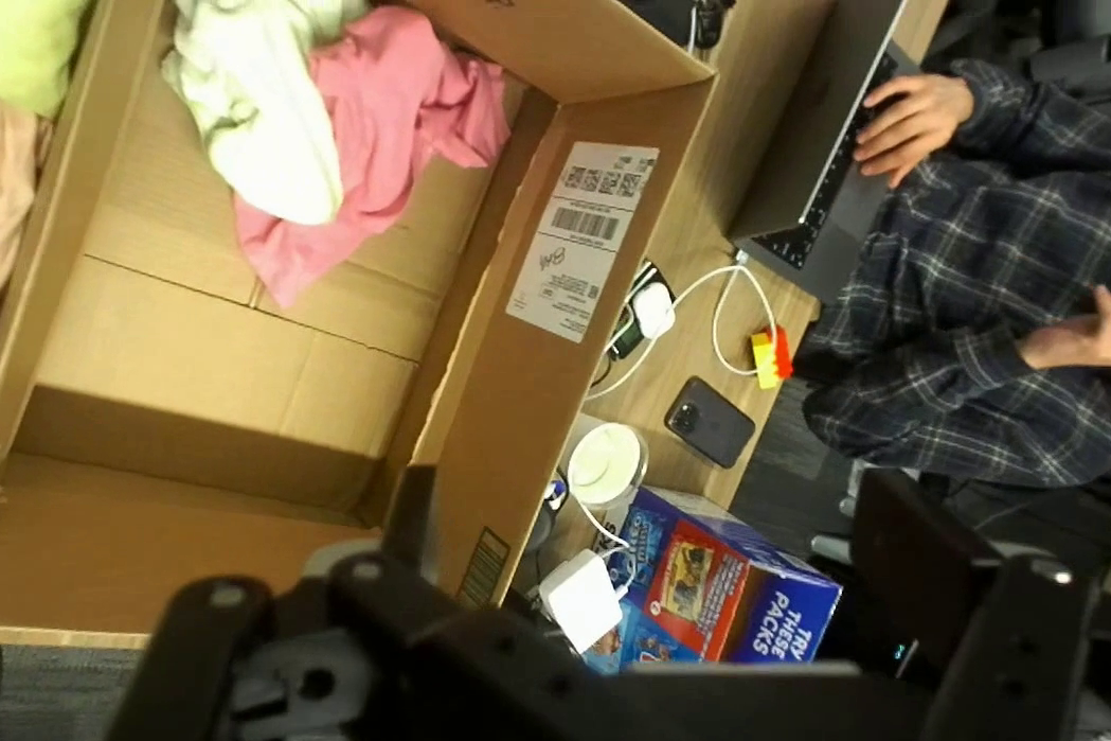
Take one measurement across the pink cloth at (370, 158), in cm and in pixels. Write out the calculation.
True size ~ 12.6 cm
Edge pixels: (311, 75), (404, 206)
Size in the image = sqrt((404 - 311)**2 + (206 - 75)**2) = 161 px
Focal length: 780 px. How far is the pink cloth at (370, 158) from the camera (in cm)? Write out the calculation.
Distance from the camera = focal length * true size / size in the image = 780 * 12.6 / 161 = 61.0 cm
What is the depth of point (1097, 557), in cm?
220.7
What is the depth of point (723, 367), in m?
1.011
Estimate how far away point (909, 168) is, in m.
0.996
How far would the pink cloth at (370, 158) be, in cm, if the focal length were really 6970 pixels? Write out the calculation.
Distance from the camera = focal length * true size / size in the image = 6970 * 12.6 / 161 = 545.5 cm
